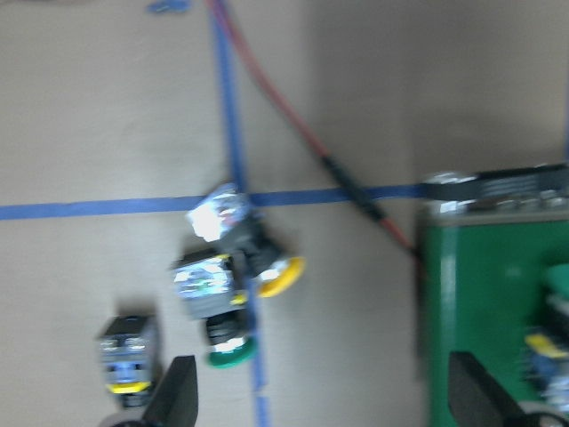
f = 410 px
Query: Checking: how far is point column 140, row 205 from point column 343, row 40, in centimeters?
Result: 17.8 centimeters
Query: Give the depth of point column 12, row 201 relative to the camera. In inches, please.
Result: 11.1 inches
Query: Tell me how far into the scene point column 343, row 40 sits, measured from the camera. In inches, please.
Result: 10.6 inches
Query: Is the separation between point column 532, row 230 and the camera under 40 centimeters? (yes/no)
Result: yes
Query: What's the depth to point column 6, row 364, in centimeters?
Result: 31.0 centimeters
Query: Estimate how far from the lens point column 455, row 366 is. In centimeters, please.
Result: 13.8 centimeters
